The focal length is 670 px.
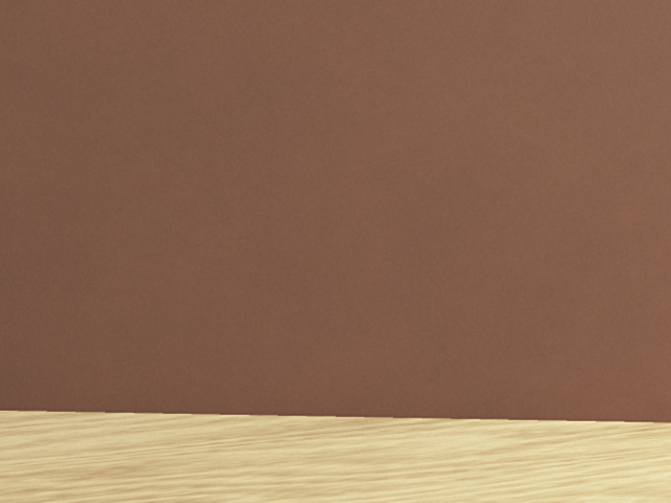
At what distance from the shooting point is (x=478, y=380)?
0.30 m

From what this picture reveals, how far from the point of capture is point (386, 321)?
0.28 meters

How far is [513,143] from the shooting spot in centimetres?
22.9

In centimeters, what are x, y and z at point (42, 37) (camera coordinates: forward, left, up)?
(20.6, 9.1, 6.6)

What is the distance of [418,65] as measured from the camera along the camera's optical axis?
212 millimetres

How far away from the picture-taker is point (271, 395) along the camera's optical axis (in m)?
0.30

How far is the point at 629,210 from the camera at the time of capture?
0.805 ft

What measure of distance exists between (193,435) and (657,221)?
212mm

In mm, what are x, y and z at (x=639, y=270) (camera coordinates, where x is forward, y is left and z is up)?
(262, -117, -8)

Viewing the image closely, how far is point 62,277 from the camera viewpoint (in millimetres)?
263

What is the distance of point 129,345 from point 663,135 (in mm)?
221

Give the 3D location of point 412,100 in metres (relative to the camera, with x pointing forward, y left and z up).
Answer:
(0.219, -0.025, 0.049)

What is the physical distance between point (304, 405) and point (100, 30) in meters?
0.18

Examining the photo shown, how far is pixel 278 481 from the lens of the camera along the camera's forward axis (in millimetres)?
285

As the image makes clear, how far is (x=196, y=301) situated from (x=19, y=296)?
7.1cm

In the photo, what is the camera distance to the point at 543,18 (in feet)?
0.67

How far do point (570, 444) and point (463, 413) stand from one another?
49 mm
